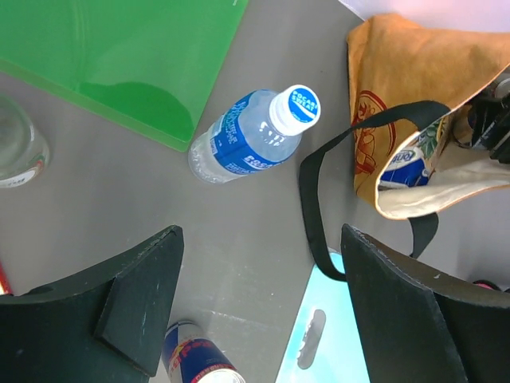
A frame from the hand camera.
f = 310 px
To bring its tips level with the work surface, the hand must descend 24.2 centimeters.
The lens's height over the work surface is 37.7 centimeters.
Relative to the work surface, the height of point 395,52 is 12.2 centimeters.
